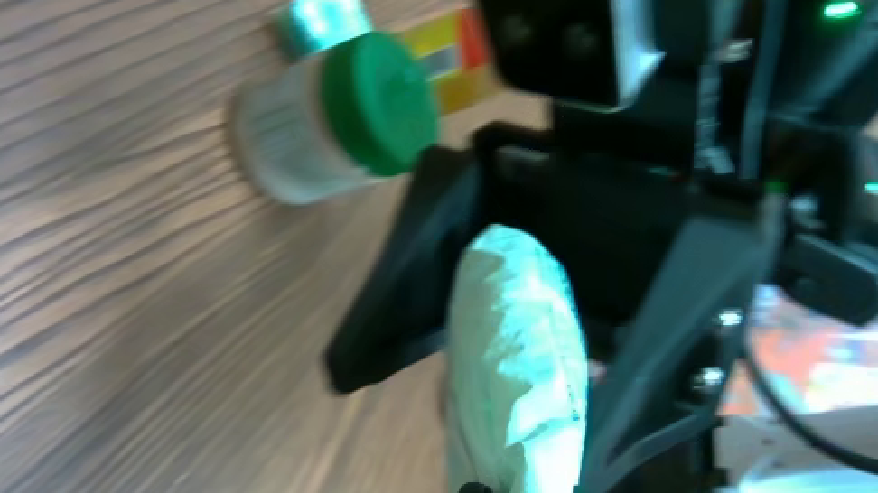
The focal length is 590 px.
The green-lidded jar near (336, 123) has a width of 63 mm.
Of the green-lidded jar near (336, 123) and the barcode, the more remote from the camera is the barcode.
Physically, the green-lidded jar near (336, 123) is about 100 mm in length.
